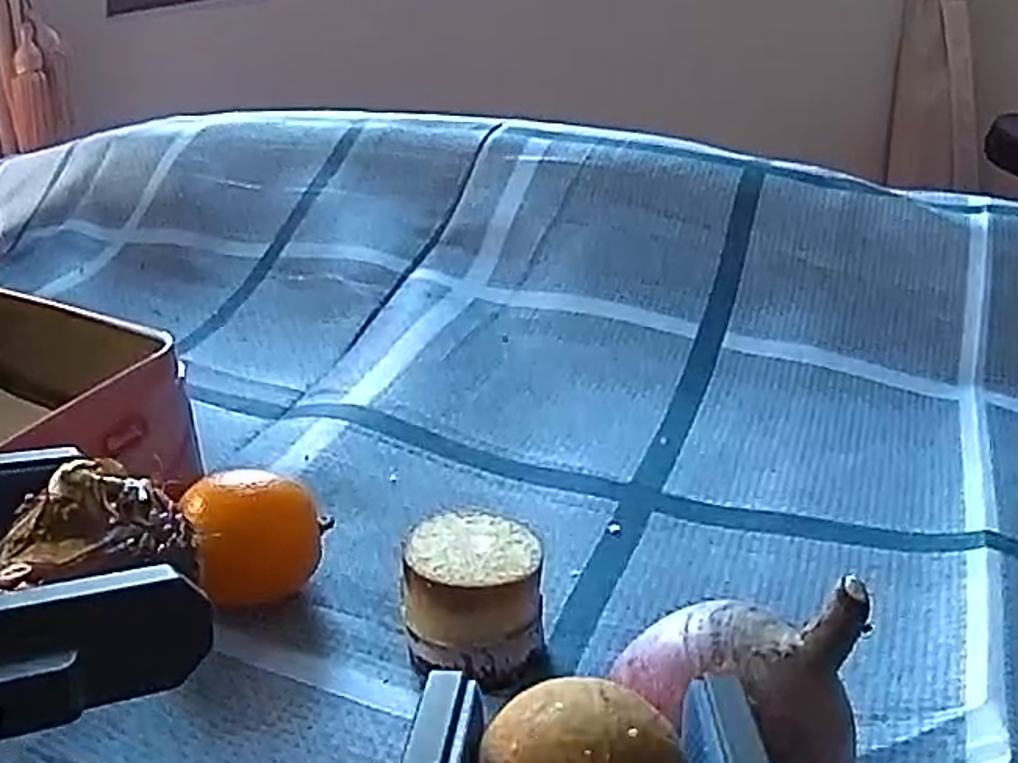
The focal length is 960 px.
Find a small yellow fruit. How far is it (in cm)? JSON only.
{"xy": [254, 521], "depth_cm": 22.9}
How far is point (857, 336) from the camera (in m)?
0.365
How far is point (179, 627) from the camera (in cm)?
12.4
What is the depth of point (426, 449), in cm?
30.3
